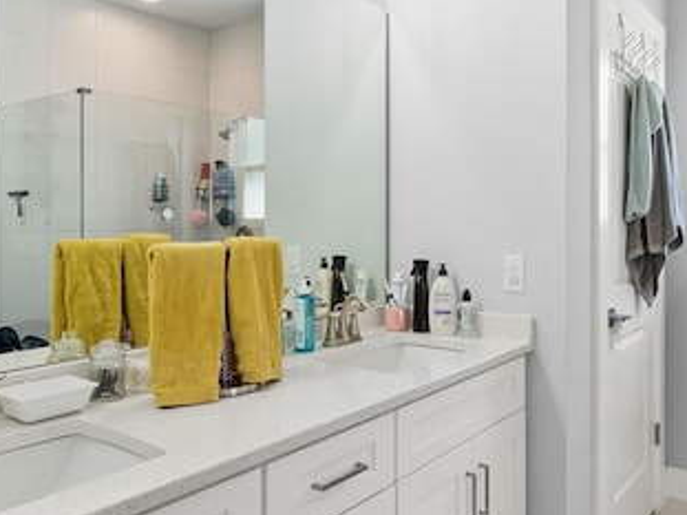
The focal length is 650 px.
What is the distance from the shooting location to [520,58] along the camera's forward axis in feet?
6.63

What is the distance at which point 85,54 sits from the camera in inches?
63.2

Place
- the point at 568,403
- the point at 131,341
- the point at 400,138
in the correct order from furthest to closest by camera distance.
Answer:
the point at 400,138 → the point at 568,403 → the point at 131,341

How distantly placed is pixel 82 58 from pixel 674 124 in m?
2.57

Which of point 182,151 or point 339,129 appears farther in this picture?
point 339,129

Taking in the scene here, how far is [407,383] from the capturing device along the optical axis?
1592mm

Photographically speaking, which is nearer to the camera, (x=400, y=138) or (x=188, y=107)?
(x=188, y=107)

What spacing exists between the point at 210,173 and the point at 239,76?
12.0 inches

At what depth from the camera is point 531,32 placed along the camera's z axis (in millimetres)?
1990

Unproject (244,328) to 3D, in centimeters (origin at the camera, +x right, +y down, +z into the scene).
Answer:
(-23, 17, 161)

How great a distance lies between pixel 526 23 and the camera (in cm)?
200

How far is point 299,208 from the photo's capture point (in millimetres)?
2147

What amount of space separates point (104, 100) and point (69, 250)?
1.26 ft

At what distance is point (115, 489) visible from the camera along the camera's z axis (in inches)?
40.4

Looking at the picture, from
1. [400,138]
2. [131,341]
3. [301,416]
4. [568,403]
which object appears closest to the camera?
[301,416]

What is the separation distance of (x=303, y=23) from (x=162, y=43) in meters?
0.55

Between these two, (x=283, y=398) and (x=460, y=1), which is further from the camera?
(x=460, y=1)

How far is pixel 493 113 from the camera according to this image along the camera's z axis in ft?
6.89

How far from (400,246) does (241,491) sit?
1.35 metres

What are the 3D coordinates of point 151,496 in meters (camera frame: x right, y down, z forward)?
(-0.28, 0.35, 1.03)

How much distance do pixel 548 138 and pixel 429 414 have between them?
0.95m

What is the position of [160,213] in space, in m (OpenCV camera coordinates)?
(-0.47, -0.12, 1.76)

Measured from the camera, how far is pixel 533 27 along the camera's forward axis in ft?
6.50
